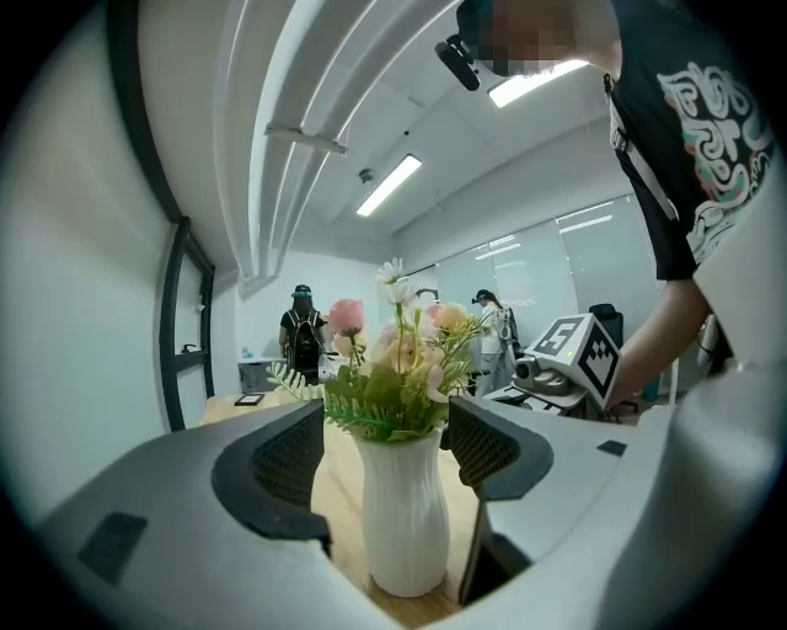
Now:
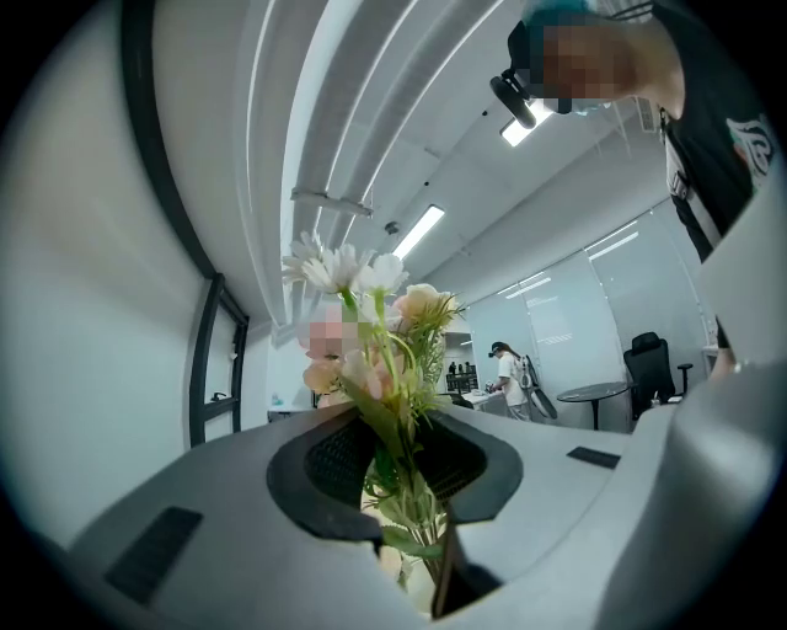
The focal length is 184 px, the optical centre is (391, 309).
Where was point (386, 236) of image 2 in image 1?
[360, 184]
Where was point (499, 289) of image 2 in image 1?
[469, 248]
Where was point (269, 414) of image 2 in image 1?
[240, 366]
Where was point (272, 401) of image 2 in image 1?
[242, 354]
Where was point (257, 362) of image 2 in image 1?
[225, 314]
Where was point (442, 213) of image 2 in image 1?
[418, 164]
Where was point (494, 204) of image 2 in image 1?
[474, 164]
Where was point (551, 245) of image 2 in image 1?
[524, 211]
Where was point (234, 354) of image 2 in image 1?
[201, 306]
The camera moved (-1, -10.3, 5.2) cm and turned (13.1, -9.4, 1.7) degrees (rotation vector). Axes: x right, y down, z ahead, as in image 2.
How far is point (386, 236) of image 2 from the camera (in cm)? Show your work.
In image 1: (360, 184)
Lens distortion: too large to triangulate
Depth by eye ≈ 305.3 cm
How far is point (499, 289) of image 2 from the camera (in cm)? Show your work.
In image 1: (469, 248)
Lens distortion: too large to triangulate
Depth by eye ≈ 293.8 cm
